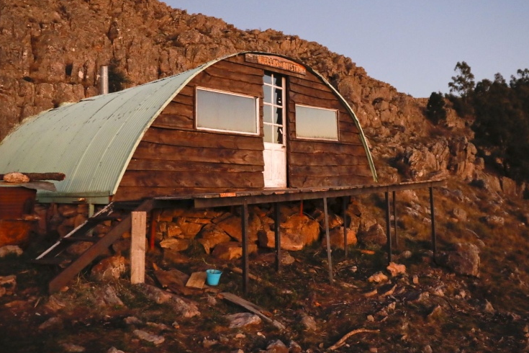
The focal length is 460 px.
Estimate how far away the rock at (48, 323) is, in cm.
621.9
